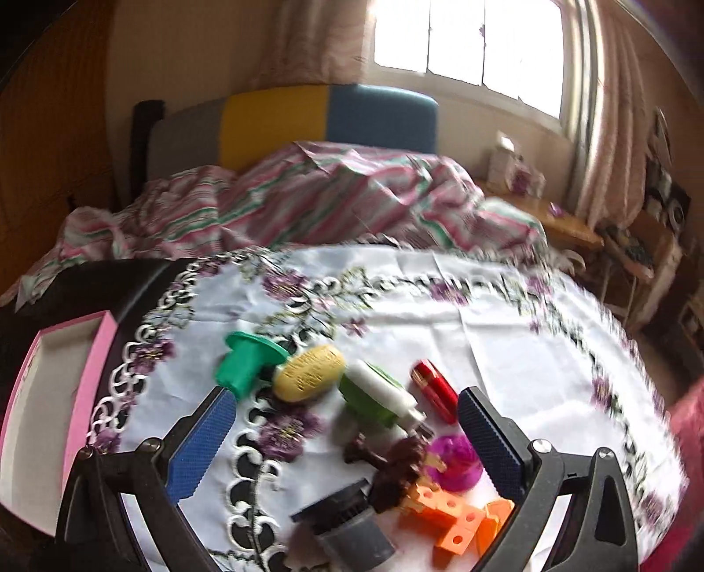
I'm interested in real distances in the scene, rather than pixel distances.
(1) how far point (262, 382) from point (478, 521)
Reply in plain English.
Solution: Close to 22.7 cm.
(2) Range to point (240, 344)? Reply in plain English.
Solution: It's roughly 24.5 cm from the lens.
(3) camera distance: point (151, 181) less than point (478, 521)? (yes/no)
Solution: no
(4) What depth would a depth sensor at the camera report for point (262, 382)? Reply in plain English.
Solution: Somewhere near 24.8 cm.
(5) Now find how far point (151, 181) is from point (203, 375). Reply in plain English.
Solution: Looks like 101.2 cm.
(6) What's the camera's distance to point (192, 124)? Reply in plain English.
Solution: Roughly 71.3 cm.
